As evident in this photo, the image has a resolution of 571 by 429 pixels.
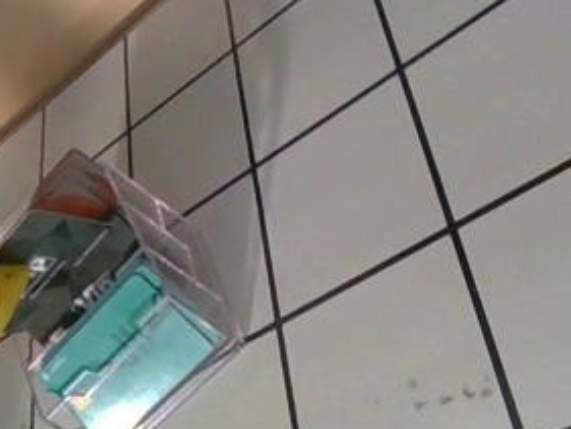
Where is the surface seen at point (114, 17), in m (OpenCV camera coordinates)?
(-0.137, -0.158, 0.646)

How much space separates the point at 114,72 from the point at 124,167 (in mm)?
100

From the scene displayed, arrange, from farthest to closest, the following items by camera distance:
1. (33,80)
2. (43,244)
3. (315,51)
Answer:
(33,80), (315,51), (43,244)

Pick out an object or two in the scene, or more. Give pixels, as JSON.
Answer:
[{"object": "clear case", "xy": [129, 328]}]

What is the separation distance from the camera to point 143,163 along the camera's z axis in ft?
1.730

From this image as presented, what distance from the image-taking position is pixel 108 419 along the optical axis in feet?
1.346

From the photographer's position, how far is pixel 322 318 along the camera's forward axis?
1.233ft

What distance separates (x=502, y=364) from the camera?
30.7 cm

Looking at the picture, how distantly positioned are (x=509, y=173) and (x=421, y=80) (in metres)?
0.078

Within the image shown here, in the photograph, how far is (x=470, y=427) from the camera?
1.001 ft

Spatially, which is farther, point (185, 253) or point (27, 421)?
point (27, 421)

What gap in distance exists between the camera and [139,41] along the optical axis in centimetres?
59.6

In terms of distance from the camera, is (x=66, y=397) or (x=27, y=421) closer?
(x=66, y=397)

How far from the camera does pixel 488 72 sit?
0.369m

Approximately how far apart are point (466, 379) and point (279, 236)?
137mm

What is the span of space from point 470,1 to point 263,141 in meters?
0.136

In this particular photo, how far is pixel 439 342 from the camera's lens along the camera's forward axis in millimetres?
329

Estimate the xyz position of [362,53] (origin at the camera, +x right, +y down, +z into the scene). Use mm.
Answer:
(41, -85, 430)
